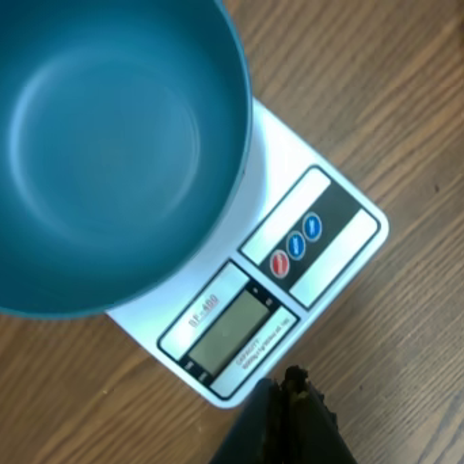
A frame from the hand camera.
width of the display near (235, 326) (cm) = 2.1
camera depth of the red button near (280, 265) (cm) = 26.0
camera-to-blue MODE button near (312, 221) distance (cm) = 25.9
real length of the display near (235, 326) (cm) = 5.2
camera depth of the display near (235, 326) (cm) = 26.1
